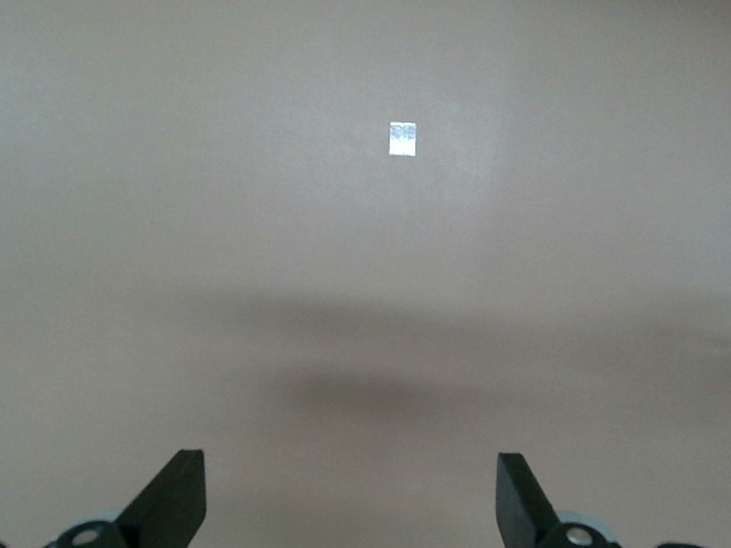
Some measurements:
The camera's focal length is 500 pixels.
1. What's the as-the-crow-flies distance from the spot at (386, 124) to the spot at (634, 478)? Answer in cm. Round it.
43 cm
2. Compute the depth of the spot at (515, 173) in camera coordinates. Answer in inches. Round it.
18 in
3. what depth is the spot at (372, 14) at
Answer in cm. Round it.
45 cm
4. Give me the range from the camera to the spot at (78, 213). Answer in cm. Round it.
48 cm
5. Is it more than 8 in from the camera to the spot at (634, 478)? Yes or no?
Yes
